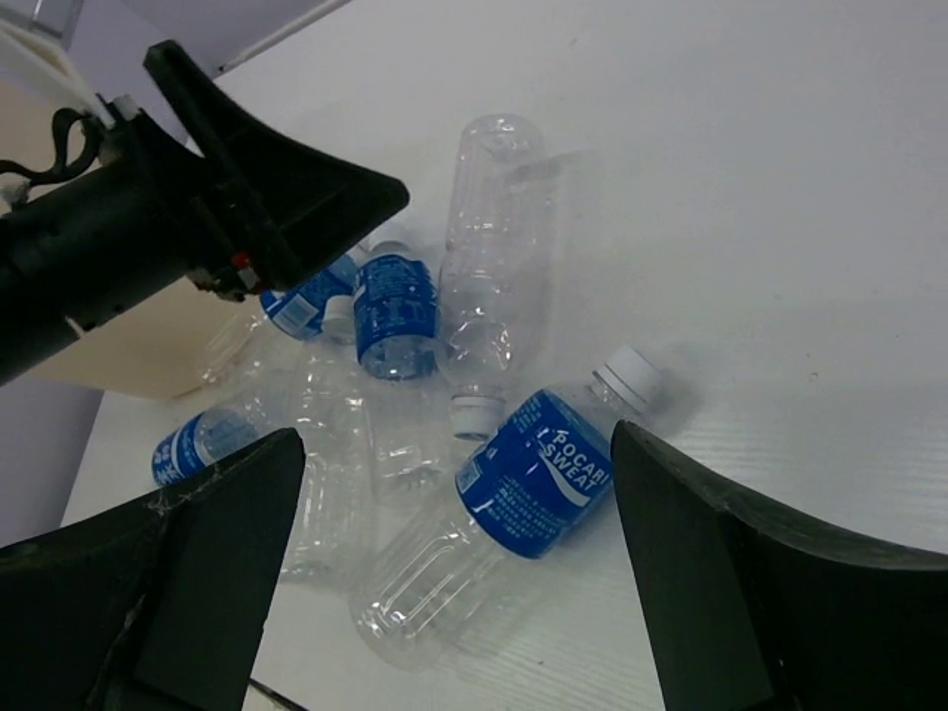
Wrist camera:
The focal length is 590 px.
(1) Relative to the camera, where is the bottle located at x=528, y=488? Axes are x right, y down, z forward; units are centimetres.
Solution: (2.5, 6.2, 28.3)
